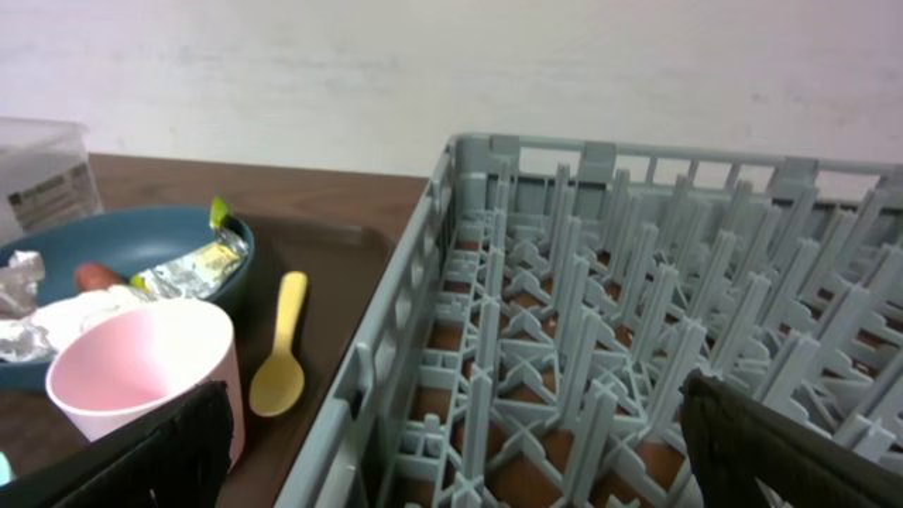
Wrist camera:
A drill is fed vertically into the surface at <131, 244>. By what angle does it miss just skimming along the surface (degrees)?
35
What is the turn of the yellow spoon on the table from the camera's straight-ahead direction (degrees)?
9
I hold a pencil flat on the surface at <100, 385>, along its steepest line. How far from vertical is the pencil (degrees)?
15
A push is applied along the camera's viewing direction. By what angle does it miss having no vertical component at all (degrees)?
31
